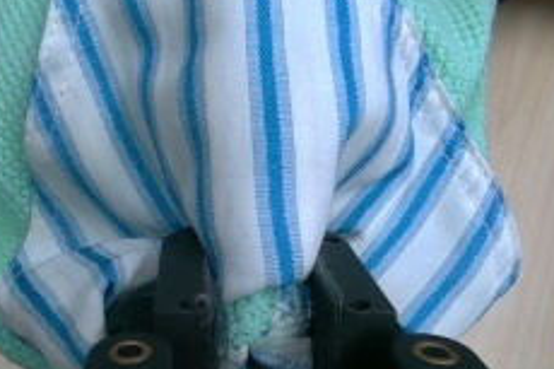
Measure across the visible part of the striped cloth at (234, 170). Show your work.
True span: about 8.5 cm
Edge pixels: (32, 170), (487, 170)
Apparent span = 487 - 32 = 455 px
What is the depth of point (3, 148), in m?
0.096
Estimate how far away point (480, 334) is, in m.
0.270
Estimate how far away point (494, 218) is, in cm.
9.8
